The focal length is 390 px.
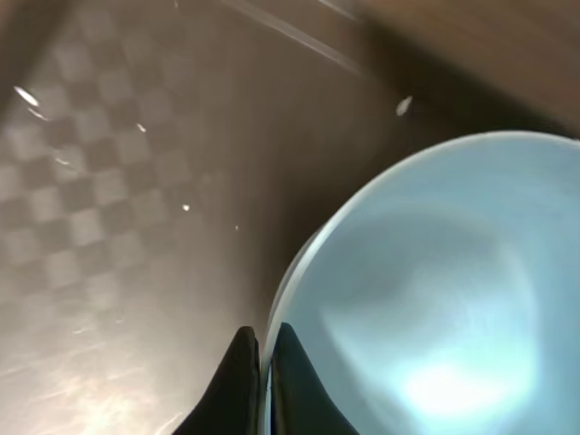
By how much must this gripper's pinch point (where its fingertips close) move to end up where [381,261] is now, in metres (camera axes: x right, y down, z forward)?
(0.038, -0.020, 0.039)

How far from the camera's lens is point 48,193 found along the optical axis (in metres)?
0.143

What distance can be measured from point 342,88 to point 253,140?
0.041m

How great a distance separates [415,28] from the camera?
165 mm

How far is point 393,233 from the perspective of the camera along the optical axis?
0.132m

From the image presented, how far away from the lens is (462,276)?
13.9 cm

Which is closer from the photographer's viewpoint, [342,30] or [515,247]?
[515,247]

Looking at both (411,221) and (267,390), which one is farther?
(411,221)

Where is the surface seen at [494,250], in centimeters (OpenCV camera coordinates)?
(6.9, 1.1, 13.8)

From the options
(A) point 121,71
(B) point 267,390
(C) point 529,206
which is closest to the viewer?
(B) point 267,390

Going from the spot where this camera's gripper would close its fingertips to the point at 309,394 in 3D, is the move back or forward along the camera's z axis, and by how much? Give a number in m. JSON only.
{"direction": "back", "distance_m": 0.030}

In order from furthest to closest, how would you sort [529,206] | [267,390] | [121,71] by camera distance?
[121,71] → [529,206] → [267,390]

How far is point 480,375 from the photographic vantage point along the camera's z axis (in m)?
0.140

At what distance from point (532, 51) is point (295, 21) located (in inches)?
3.94

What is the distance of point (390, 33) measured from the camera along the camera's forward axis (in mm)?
163

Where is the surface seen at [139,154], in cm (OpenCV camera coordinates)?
(-5.9, -2.5, 14.8)

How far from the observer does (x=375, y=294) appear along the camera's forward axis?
0.135 meters

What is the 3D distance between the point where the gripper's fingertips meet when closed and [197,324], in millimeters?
61

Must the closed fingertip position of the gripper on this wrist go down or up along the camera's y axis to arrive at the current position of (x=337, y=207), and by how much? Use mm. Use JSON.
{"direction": "up", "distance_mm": 38}

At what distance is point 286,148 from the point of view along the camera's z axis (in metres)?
0.155

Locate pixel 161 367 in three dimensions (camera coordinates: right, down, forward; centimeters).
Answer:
(-4.9, 5.8, 14.6)

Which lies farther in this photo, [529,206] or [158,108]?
[158,108]

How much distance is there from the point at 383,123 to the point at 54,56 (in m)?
0.132

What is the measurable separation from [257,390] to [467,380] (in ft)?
0.329

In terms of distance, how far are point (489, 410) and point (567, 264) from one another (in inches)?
2.18

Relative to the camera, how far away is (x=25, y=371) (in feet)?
0.459
